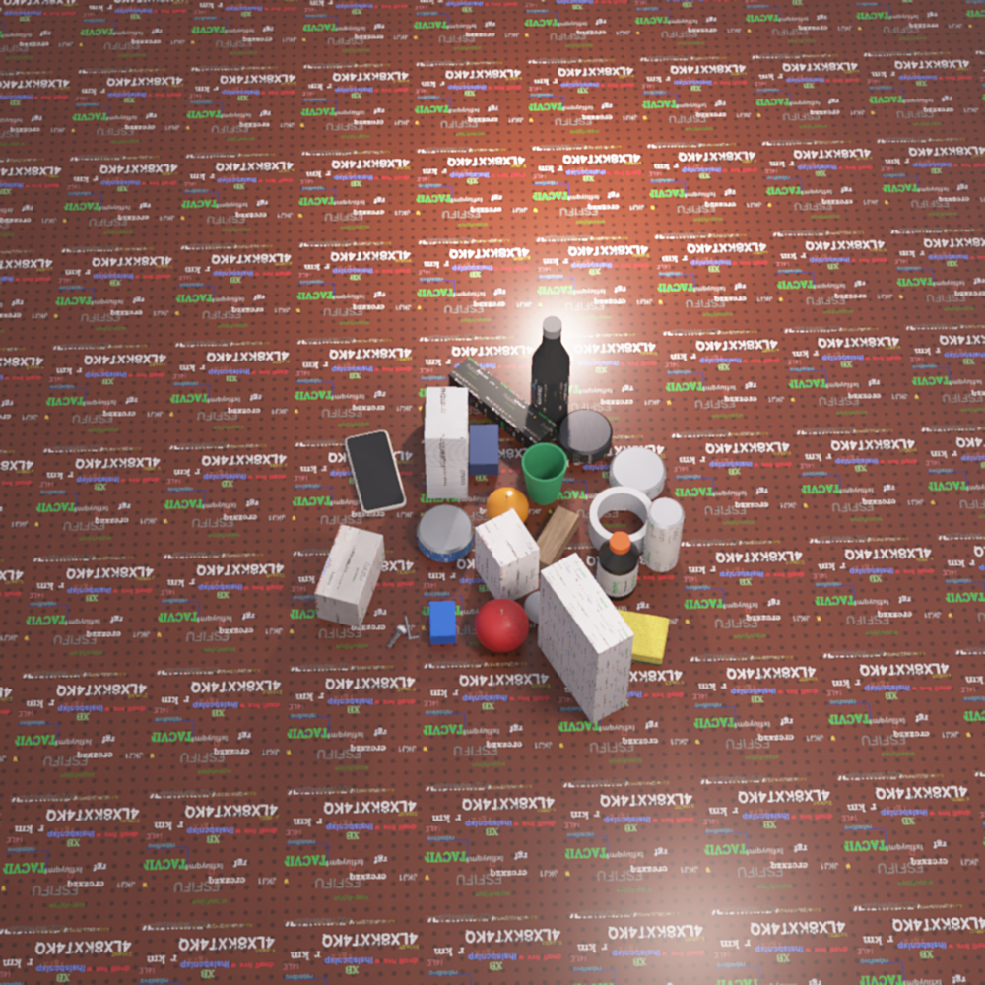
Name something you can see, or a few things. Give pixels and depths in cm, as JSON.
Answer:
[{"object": "bottle", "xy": [618, 566], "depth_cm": 322.5}, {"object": "box", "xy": [584, 637], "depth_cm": 303.6}]

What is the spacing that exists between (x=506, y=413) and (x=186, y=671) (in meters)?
0.636

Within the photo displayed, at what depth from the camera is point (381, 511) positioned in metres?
3.384

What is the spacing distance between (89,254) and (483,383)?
0.706m

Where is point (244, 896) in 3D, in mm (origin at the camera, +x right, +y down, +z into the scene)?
(-341, 557, 3062)

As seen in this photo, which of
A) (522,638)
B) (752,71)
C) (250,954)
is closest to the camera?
(250,954)

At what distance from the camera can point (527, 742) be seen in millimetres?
3184

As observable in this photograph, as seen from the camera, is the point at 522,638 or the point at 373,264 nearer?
the point at 522,638

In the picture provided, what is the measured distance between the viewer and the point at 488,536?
10.578ft

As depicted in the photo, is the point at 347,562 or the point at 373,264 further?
the point at 373,264

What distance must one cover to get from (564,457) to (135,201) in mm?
903

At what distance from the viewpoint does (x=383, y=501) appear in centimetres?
338.5

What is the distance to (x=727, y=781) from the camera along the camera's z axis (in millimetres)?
3152

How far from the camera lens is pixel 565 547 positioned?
10.993ft

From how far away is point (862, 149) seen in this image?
375.9cm

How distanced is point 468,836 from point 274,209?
116.4cm

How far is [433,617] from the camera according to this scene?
3.261 m

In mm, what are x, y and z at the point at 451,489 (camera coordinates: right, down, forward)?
(-62, -5, 3373)
